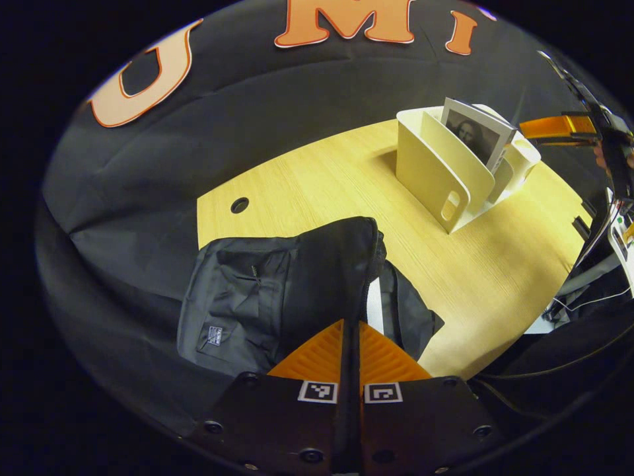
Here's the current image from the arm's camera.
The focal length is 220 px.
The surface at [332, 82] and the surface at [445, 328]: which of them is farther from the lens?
The surface at [332, 82].
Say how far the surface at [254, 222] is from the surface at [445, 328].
About 53.0 cm.
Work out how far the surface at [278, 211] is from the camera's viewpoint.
About 54.9 cm.
